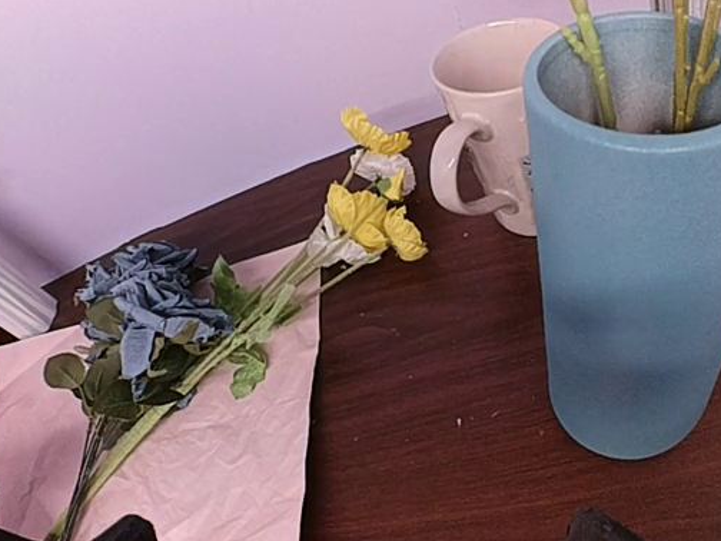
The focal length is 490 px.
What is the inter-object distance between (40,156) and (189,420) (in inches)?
15.31

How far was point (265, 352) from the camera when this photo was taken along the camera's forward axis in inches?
15.40

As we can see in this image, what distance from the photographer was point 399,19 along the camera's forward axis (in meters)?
0.41

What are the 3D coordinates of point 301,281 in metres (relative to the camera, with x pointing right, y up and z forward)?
(-0.048, -0.009, 0.392)

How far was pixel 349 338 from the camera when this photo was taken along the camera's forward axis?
36.6 centimetres

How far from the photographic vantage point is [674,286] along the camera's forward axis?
0.380 ft

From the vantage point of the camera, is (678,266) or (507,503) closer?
(678,266)

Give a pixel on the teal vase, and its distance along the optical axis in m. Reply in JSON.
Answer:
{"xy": [640, 235], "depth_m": 0.108}

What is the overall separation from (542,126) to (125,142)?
0.51m

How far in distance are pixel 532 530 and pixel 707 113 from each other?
226 millimetres

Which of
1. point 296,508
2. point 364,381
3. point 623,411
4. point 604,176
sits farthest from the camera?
point 364,381

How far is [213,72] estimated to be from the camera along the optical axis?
444 millimetres

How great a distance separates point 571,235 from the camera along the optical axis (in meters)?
0.13

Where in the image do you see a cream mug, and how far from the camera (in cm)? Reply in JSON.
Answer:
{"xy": [498, 120], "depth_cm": 26.0}

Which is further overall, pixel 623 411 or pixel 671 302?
pixel 623 411

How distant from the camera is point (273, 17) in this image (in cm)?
40.4

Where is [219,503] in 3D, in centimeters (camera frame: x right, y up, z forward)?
(-10.4, -17.2, 32.1)

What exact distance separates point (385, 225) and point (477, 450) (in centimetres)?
17.6

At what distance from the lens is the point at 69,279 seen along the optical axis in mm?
636
